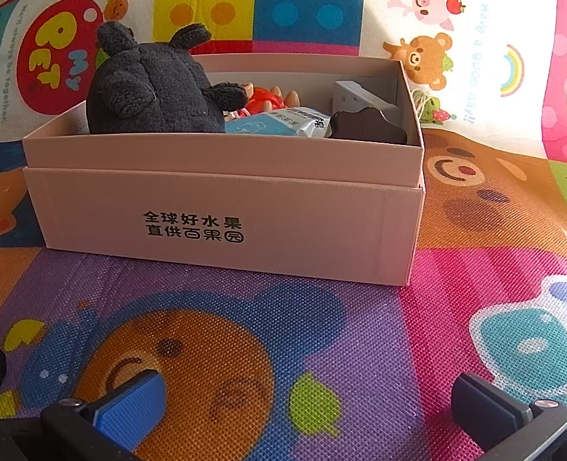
**Question:** What's the camera depth reading for the pink box at column 232, row 223? Measure in centimetres. Leave out the unit.
**Answer:** 19.1

**Question:** Can you tell me whether the blue packet at column 278, row 122 or the spot at column 351, row 293 is closer to the camera?
**Answer:** spot at column 351, row 293

**Question:** please estimate depth for the colourful play mat at column 506, row 258
Measure in centimetres. Leave out the unit.
**Answer:** 20.7

**Question:** From where this photo was taken, how far away is the dark plush toy at column 153, row 89? Measure in centimetres. Leave out the unit.
**Answer:** 19.0

**Question:** Q: distance between the colourful play mat at column 506, row 258 and the dark plush toy at column 153, row 89? Measure in centimetres. Leave out the unit.
**Answer:** 19.5

**Question:** How far into the scene is the spot at column 223, row 186, counting from the camera? Measure in centimetres. Leave out the unit.
**Answer:** 18.2

